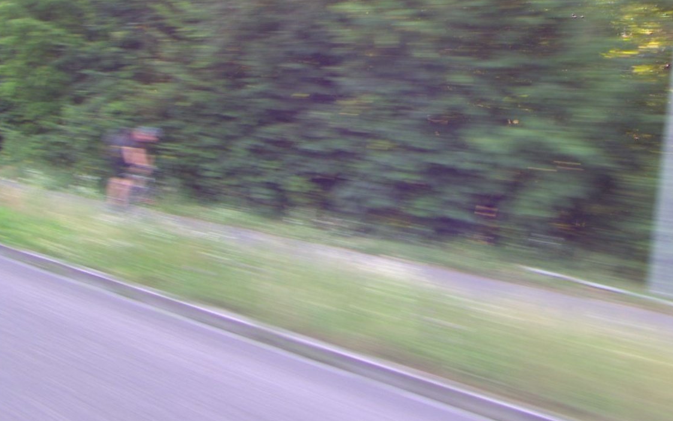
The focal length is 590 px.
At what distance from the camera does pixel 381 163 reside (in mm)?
10606

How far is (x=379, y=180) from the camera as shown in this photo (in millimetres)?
10740

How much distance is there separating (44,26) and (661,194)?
1461 centimetres

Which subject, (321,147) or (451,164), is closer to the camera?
(451,164)

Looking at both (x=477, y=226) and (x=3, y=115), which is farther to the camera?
(x=3, y=115)

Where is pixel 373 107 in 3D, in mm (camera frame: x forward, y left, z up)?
(11071, -711, 1878)

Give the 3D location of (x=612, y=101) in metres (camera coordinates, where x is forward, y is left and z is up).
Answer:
(8.72, -4.20, 1.60)

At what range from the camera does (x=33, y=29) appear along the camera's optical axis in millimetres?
15913

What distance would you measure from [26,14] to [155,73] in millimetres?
3744

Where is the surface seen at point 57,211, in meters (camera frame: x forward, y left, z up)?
(9.22, 4.21, 0.00)

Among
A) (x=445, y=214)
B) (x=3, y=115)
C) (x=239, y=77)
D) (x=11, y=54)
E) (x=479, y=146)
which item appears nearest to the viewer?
(x=479, y=146)

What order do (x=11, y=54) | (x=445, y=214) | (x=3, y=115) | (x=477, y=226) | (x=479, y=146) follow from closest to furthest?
1. (x=479, y=146)
2. (x=445, y=214)
3. (x=477, y=226)
4. (x=11, y=54)
5. (x=3, y=115)

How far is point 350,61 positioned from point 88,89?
7.70 meters

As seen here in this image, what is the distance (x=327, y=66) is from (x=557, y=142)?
586cm

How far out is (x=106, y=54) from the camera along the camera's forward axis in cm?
1547

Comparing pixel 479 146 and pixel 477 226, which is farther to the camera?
pixel 477 226

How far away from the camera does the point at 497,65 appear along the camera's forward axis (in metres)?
10.2

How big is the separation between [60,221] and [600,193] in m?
10.1

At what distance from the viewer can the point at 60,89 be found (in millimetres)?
16634

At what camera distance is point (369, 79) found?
1094 centimetres

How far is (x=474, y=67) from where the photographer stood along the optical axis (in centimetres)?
1048

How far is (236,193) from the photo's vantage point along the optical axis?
13.4 metres

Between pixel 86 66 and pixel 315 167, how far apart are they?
7.97 meters
